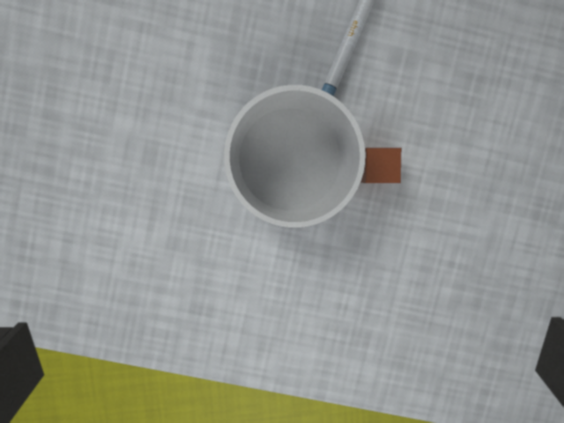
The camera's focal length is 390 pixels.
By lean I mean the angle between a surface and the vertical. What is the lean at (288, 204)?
Around 90°

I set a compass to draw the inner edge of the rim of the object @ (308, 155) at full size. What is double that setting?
Around 8.5 cm

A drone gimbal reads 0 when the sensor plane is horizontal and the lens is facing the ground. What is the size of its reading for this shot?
Around 6°

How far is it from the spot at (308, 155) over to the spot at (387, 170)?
Around 6.0 cm

